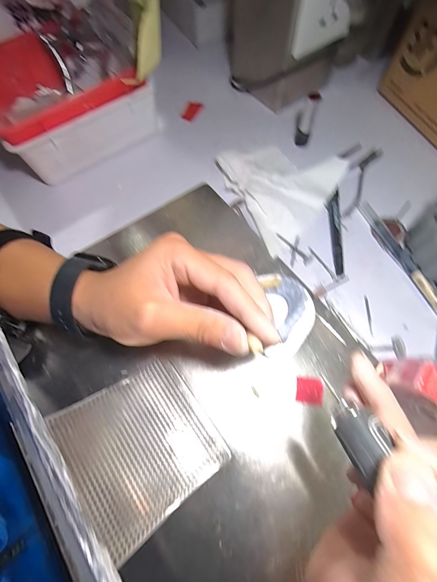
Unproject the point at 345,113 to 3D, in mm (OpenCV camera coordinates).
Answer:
(193, -270, 428)

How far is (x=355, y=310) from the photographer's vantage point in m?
0.275

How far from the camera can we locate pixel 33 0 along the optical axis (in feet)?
0.953

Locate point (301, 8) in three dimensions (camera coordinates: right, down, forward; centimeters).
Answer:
(8.6, -29.2, 29.1)

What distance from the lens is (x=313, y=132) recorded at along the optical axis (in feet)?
1.378

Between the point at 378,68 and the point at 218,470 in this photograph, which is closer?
the point at 218,470

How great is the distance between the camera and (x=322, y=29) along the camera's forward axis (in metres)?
0.318

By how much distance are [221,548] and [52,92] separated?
0.523 m

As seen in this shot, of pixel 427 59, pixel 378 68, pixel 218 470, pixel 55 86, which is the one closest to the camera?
pixel 218 470

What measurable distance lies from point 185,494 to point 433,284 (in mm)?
287

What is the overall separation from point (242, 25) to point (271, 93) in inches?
4.06

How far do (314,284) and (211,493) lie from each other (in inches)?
8.00

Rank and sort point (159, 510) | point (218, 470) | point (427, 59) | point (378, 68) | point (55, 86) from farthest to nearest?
point (378, 68)
point (55, 86)
point (427, 59)
point (218, 470)
point (159, 510)

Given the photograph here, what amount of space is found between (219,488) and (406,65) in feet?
1.659

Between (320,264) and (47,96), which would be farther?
(47,96)

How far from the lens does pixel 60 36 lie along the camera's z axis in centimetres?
32.7

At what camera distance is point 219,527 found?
205 millimetres

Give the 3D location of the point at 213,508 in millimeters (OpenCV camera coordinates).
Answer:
(-4, 162, 210)

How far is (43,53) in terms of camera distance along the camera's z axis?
0.327 metres

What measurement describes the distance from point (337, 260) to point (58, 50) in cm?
41.3

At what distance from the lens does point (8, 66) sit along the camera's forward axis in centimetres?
32.3

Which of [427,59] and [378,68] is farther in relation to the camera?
[378,68]

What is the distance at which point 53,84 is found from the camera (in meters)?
0.361
